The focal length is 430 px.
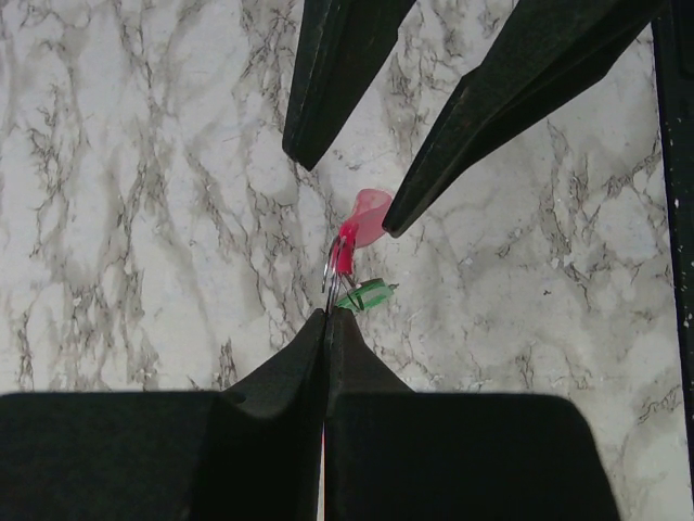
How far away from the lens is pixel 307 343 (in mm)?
108

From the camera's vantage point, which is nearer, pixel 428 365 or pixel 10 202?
pixel 428 365

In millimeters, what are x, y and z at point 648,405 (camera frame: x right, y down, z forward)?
(227, 106, 320)

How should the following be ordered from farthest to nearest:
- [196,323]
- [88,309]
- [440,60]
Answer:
[88,309] → [196,323] → [440,60]

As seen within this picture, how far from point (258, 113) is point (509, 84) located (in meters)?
0.367

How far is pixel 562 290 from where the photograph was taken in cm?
34.0

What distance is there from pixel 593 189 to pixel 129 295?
44.4 centimetres

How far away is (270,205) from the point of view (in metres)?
0.405

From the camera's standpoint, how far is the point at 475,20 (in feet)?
1.220

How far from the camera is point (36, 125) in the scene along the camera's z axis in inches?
18.99

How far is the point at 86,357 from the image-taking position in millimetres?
444

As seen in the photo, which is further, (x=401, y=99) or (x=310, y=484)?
(x=401, y=99)

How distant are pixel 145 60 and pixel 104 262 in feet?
0.723

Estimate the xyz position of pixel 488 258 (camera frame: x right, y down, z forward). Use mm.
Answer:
(115, -6, 355)

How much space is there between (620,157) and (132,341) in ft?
1.566

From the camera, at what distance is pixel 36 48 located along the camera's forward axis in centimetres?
49.0

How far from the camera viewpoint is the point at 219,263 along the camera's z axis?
41.4 cm
